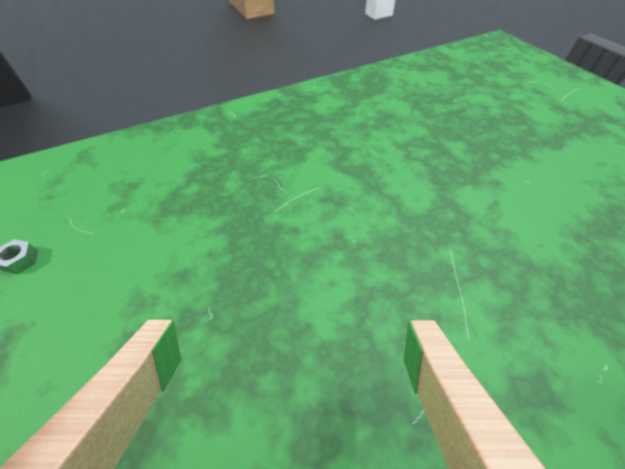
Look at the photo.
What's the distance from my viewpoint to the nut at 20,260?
~20.9 cm
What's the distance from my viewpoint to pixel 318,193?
~26.1 cm
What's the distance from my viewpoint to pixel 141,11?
~209.0 cm
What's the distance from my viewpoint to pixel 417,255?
~22.6 cm
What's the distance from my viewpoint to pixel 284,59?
~171.7 cm
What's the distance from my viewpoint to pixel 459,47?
~42.6 cm
